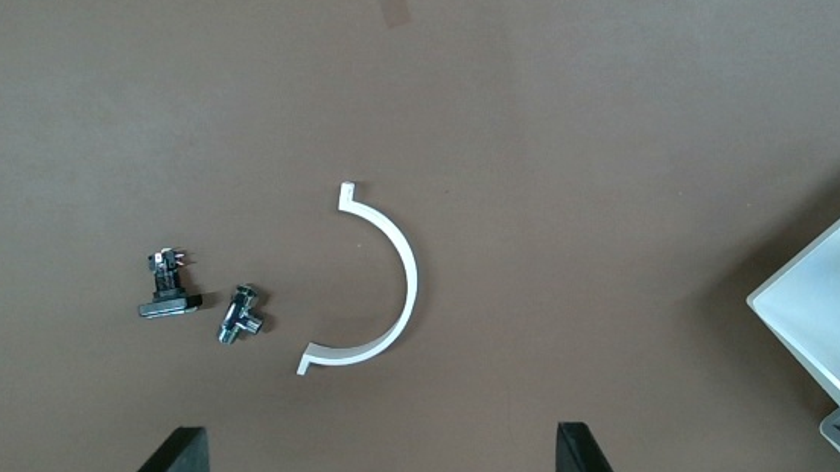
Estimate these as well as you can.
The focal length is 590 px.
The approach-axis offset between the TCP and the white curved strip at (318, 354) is 407 mm.
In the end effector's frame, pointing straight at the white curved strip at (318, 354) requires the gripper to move down.
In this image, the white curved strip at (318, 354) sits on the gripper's left.
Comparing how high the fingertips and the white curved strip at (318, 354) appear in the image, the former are lower.
